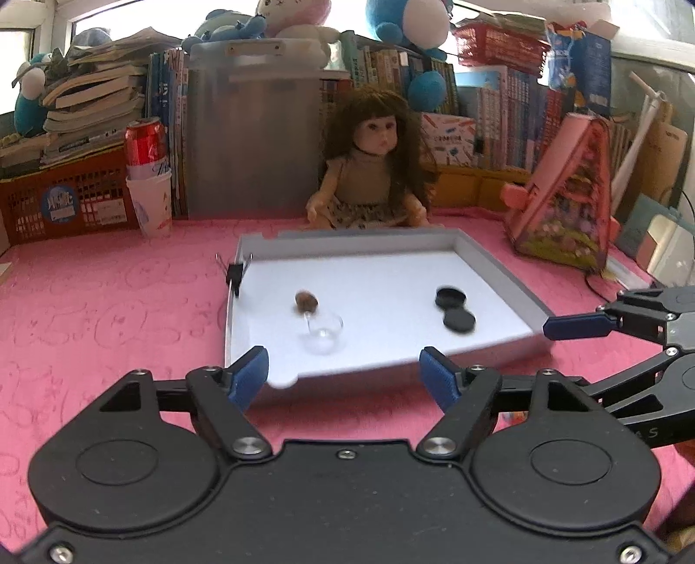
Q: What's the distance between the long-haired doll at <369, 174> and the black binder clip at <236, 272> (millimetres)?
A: About 266 mm
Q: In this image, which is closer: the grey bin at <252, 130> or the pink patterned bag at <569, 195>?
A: The pink patterned bag
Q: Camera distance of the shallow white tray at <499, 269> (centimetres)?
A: About 35.9 cm
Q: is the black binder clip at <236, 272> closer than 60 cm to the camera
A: Yes
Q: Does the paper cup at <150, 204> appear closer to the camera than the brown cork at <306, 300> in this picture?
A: No
